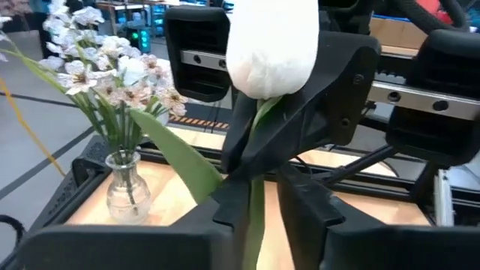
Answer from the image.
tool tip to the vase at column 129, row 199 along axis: 252 mm
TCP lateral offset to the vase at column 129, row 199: 202 mm to the left
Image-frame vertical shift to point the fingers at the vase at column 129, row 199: down
